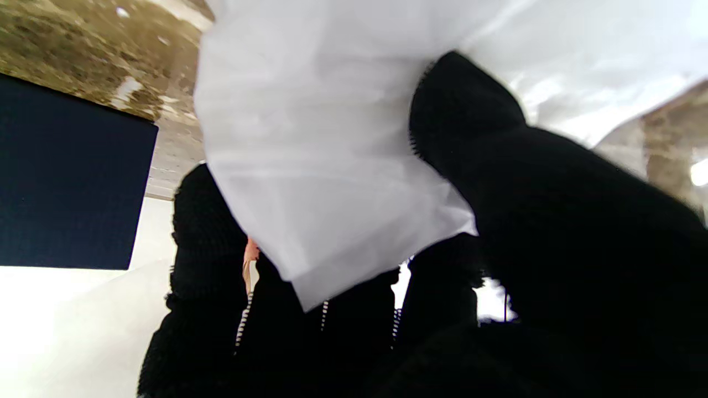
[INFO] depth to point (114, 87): 12.5 centimetres
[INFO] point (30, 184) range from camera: 12.0 centimetres
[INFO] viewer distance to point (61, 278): 42.5 centimetres
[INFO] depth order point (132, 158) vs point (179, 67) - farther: point (132, 158)
